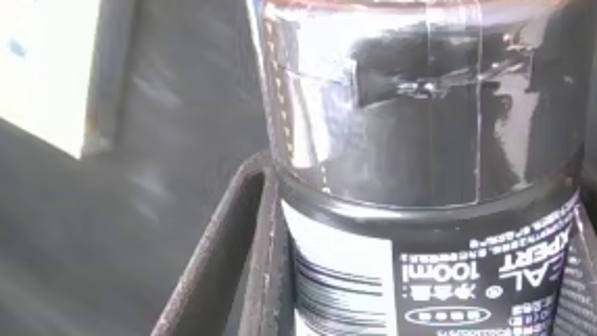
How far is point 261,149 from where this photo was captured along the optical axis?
244mm

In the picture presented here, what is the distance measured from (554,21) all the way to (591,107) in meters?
0.114

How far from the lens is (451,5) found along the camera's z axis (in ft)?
0.267

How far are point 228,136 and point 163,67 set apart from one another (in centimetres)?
3.6

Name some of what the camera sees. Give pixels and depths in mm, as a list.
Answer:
- tube [418, 299]: 99 mm

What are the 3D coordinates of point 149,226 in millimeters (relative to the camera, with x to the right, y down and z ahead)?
(-60, 24, 281)

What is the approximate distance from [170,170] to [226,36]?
0.059 metres

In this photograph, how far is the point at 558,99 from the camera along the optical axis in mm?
88

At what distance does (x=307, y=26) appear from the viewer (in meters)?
0.086

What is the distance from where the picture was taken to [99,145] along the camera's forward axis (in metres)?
0.274

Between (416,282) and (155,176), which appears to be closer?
(416,282)

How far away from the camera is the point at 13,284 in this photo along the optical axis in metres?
0.334

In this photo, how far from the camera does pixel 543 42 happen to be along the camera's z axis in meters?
0.084

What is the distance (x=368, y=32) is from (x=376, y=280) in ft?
0.121

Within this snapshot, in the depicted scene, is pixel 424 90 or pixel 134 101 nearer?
pixel 424 90

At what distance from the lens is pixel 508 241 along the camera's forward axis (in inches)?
3.70

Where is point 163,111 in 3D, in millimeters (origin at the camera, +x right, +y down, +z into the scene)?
(-50, -21, 262)
